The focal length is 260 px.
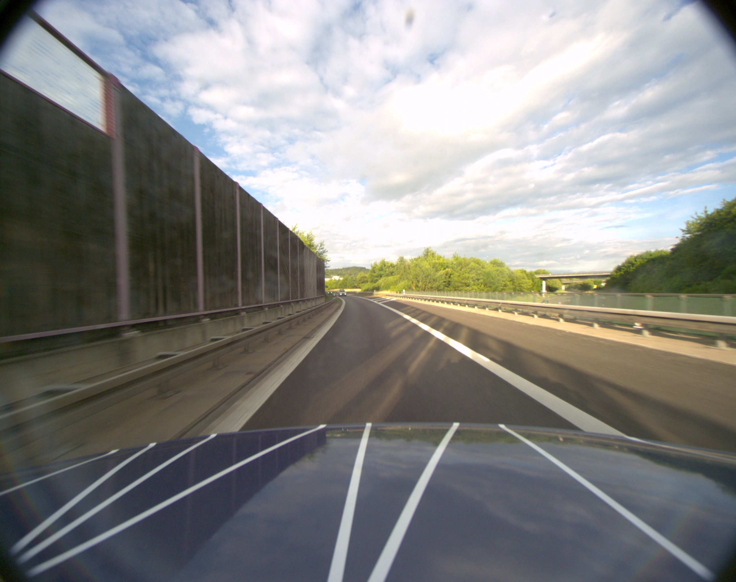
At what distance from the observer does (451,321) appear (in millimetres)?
11750

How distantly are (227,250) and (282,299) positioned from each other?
5.38 meters

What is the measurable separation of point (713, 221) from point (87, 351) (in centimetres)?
6299

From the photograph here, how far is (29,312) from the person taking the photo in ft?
10.1

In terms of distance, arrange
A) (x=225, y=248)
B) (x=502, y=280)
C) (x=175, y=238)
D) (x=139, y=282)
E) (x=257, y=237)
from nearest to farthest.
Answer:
(x=139, y=282) → (x=175, y=238) → (x=225, y=248) → (x=257, y=237) → (x=502, y=280)

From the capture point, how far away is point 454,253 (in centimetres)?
7388

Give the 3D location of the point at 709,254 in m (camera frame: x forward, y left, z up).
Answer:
(34.76, -45.68, 5.33)

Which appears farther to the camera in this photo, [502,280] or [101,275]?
[502,280]

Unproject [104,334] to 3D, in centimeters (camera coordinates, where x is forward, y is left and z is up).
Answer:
(394, 405, -62)

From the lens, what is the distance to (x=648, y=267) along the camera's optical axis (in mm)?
62900

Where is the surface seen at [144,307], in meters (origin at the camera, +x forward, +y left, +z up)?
(4.66, 4.07, -0.24)

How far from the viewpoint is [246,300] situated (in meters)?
8.74

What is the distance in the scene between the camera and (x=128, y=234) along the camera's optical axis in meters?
4.37

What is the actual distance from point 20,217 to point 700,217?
6263 cm

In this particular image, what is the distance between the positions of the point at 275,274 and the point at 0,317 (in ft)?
29.2

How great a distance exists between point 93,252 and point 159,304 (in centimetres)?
147

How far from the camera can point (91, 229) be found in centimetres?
379

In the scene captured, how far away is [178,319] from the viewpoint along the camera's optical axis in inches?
217

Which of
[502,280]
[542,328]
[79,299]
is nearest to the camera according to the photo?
[79,299]

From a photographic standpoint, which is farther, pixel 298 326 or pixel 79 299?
pixel 298 326

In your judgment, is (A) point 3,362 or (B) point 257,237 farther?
(B) point 257,237

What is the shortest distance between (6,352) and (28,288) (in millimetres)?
748

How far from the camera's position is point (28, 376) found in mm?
2955
